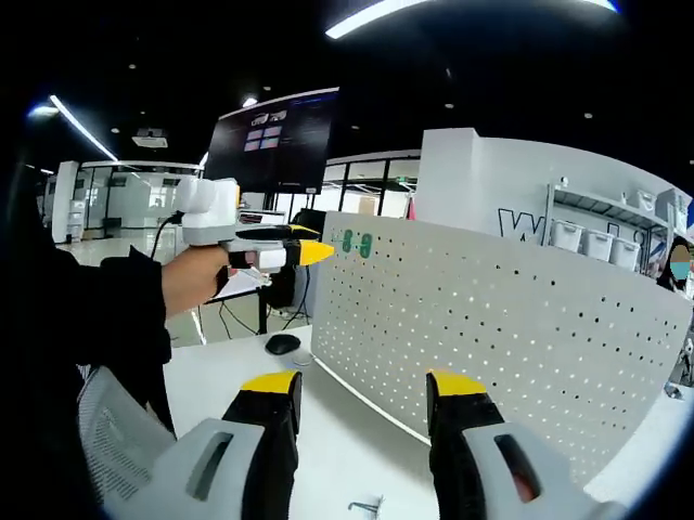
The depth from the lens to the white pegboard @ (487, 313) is 26 centimeters.
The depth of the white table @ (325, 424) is 35 centimeters.
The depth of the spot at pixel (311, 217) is 284 centimeters.
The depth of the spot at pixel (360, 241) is 42 centimeters.
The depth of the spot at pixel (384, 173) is 415 centimeters.
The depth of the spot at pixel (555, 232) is 145 centimeters.
